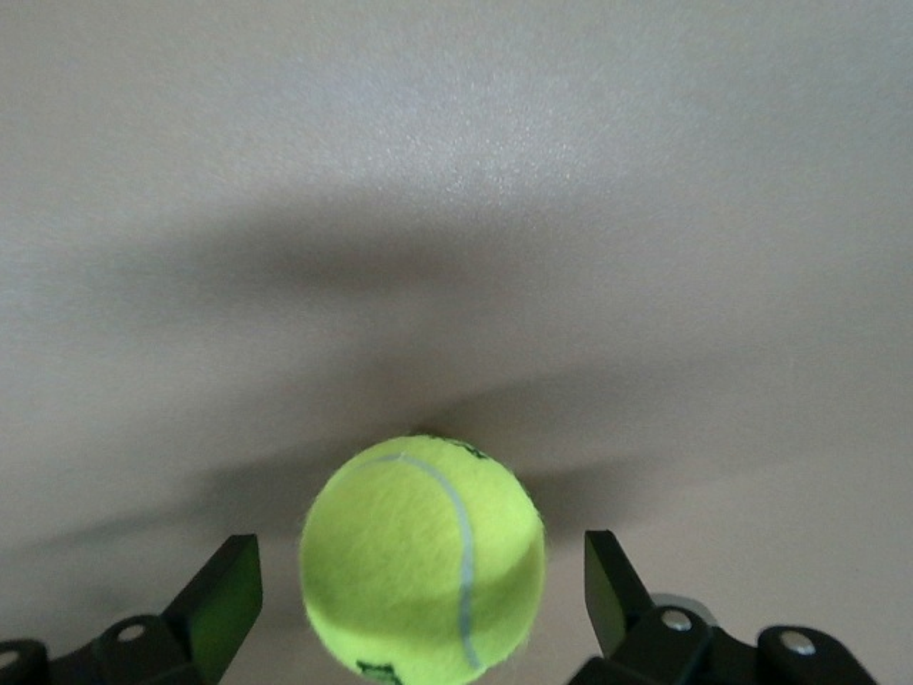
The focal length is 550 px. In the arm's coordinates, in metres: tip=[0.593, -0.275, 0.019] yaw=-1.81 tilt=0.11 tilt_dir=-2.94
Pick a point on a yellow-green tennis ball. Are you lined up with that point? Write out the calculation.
Yellow-green tennis ball: pixel (422, 557)
Going straight down, the gripper lands at: (423, 545)
Error right in the picture ≈ 0.001 m
Error up in the picture ≈ 0.018 m (measured parallel to the ground, though from here the point appears below the landing spot)
Picture right, in the arm's axes = (cos(yaw), sin(yaw)) = (cos(-1.81), sin(-1.81)) = (-0.237, -0.972)
Picture up, in the arm's axes = (-sin(yaw), cos(yaw)) = (0.972, -0.237)
Move = error right × picture right + error up × picture up = 0.001 × (-0.237, -0.972) + 0.018 × (0.972, -0.237) = (0.017, -0.005) m
Goal = tip + move = (0.593, -0.275) + (0.017, -0.005) = (0.610, -0.280) m
Length of the move = √(0.017² + (-0.005)²) = 0.018 m
Lined up (within 0.02 m)? 0.018 < 0.02, so yes
